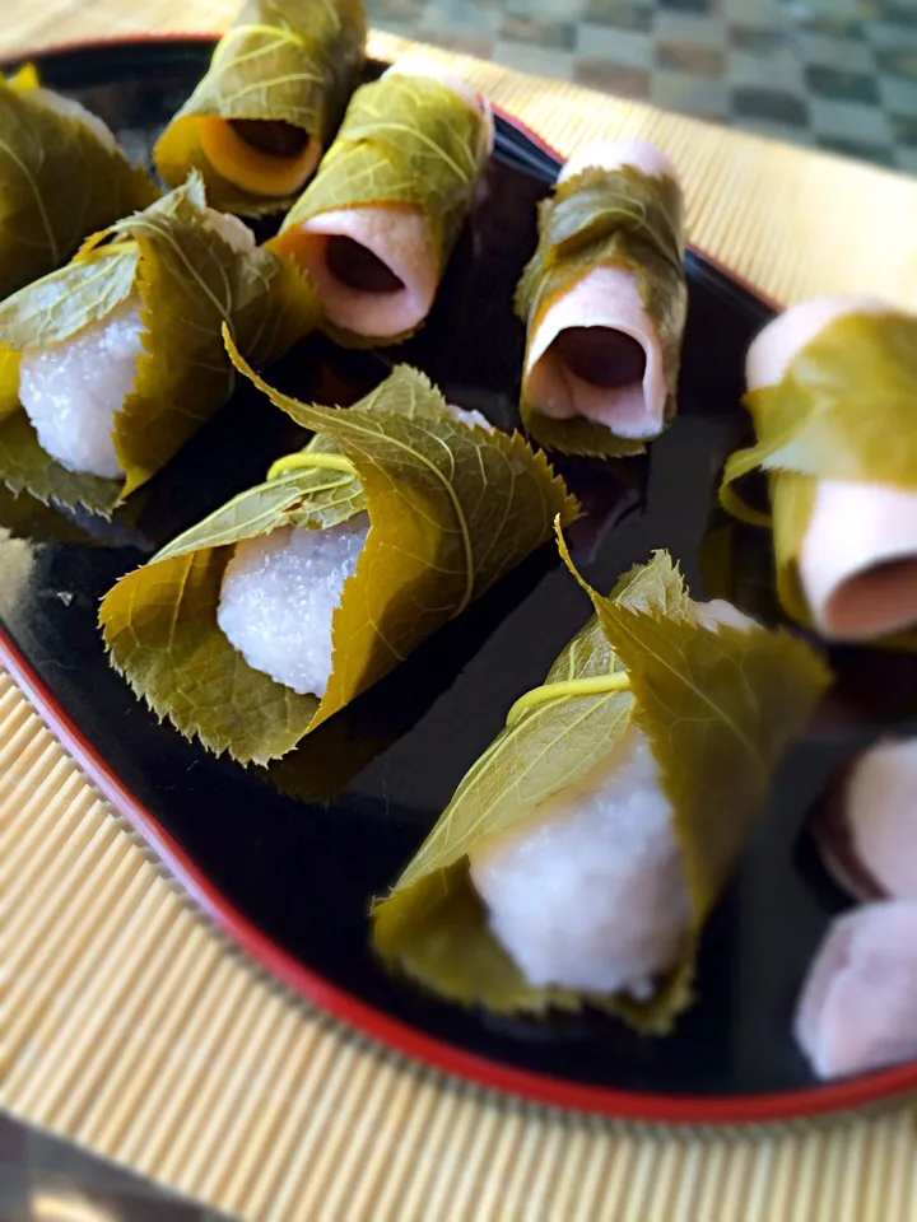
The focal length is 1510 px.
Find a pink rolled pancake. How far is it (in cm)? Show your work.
Location: (603, 330)
Edges: (595, 421), (618, 141)
Apparent span = √((618 − 595)² + (421 − 141)²) = 281 px
Real span ≈ 4.9 cm
Depth = focal length × real span / apparent span = 1510 × 4.9 / 281 = 26.3 cm
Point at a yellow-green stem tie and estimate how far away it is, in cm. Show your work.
Location: (568, 690)
Edges: (507, 713), (629, 676)
Apparent span = √((629 − 507)² + (713 − 676)²) = 127 px
Real span ≈ 1.8 cm
Depth = focal length × real span / apparent span = 1510 × 1.8 / 127 = 21.4 cm
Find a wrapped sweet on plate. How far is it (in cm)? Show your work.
Location: (606, 810)
Edges: (465, 1001), (748, 619)
Apparent span = √((748 − 465)² + (1001 − 619)²) = 475 px
Real span ≈ 6.1 cm
Depth = focal length × real span / apparent span = 1510 × 6.1 / 475 = 19.4 cm
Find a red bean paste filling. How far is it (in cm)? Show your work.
Location: (601, 355)
Edges: (553, 343), (645, 369)
Apparent span = √((645 − 553)² + (369 − 343)²) = 96 px
Real span ≈ 1.7 cm
Depth = focal length × real span / apparent span = 1510 × 1.7 / 96 = 26.7 cm
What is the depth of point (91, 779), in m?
0.215
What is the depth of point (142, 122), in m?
0.313
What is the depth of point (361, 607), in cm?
21.2
